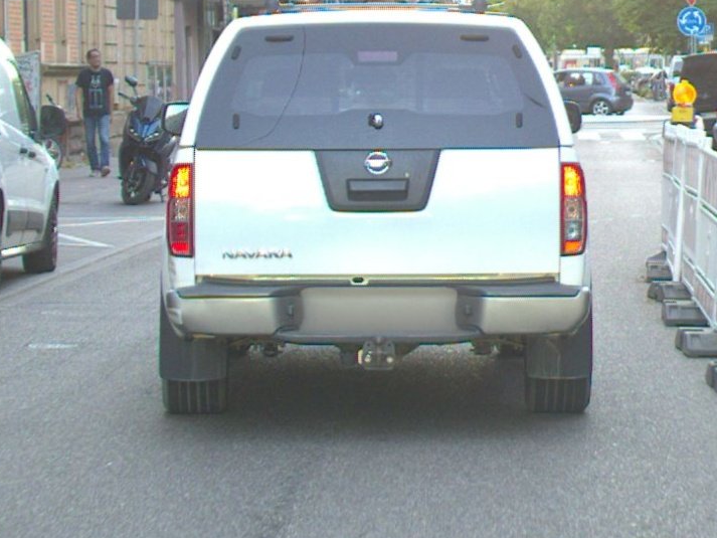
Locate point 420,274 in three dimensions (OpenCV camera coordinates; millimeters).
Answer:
(250, 20, 13906)

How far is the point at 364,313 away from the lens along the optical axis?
13877mm

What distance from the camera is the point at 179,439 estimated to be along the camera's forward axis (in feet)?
46.8

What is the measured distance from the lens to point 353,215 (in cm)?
1378

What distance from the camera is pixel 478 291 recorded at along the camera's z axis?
13.9m

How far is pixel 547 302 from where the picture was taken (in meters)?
13.8

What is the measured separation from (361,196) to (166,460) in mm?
1317

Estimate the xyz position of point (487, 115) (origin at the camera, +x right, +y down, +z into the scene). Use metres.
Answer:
(0.57, -0.68, 15.37)

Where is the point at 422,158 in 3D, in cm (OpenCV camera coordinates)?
(26, -44, 1384)

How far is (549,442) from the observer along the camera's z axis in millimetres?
14252

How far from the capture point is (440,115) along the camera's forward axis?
50.2ft

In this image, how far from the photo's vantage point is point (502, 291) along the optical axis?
13.9 metres

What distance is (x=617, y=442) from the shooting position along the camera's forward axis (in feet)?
46.3
